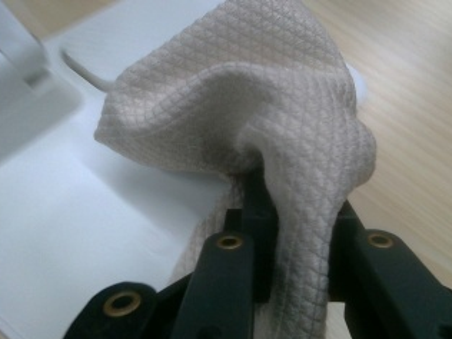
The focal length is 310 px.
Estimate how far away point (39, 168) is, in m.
0.108
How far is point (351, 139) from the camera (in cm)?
7.8
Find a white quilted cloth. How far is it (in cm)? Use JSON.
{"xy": [235, 102], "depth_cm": 8.3}
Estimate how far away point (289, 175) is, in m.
0.075
